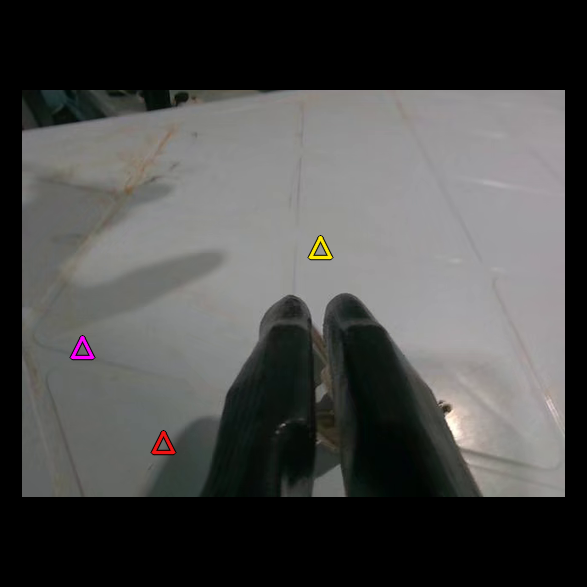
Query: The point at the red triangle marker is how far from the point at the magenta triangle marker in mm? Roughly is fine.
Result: 54 mm.
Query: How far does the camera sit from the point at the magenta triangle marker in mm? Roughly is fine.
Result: 135 mm.
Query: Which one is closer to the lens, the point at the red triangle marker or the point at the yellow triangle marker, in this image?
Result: The point at the red triangle marker.
